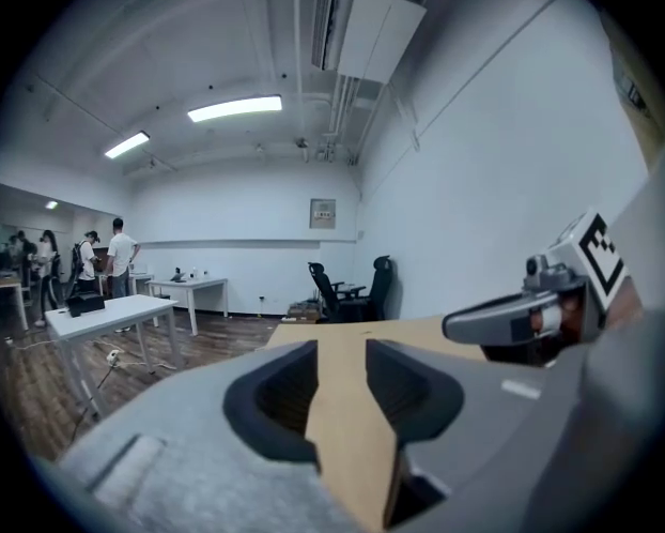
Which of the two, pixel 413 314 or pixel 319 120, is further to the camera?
pixel 319 120

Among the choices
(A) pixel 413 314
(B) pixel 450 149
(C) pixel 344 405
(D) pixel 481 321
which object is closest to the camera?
(D) pixel 481 321

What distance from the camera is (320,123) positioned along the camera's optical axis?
6.580 ft

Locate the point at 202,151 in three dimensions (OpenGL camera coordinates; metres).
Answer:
(-2.470, 2.146, -2.182)

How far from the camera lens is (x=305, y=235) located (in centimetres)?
278.1

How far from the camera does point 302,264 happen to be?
2.879m

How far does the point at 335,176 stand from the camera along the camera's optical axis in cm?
277.0

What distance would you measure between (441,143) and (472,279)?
91.9cm

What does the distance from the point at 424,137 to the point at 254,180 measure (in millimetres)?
2807

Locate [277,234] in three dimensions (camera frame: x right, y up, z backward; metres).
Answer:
(-0.970, 0.553, -2.744)

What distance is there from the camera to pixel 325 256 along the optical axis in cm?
282.2

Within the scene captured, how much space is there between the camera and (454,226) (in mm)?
812

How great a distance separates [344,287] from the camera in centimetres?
274.6

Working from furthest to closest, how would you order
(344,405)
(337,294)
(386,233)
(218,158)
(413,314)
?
(218,158) → (337,294) → (386,233) → (413,314) → (344,405)

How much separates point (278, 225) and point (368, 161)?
73.65 inches

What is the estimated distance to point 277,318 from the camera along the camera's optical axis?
2.875 m

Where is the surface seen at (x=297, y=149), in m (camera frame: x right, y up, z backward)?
(-0.629, 2.078, -2.468)

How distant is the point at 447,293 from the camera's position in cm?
88.1

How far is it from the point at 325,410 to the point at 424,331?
0.596 metres

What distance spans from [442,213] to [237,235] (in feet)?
9.916

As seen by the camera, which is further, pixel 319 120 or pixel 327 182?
pixel 327 182

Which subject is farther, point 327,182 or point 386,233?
point 327,182

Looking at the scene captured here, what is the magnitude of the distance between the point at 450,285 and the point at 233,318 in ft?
10.565
